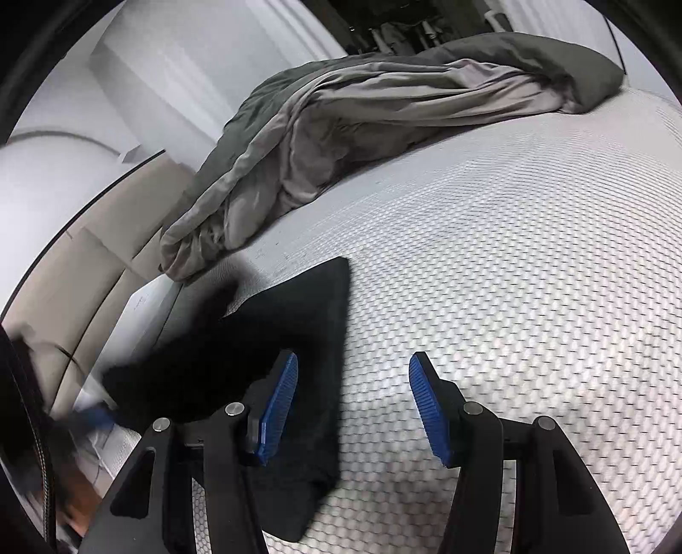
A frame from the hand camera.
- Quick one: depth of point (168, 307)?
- 0.798 metres
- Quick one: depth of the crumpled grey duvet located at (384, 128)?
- 0.508 metres
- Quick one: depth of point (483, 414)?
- 0.070 metres
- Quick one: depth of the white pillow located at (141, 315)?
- 0.738 metres
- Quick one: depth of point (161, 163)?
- 1.345 metres
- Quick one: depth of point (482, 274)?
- 0.227 metres
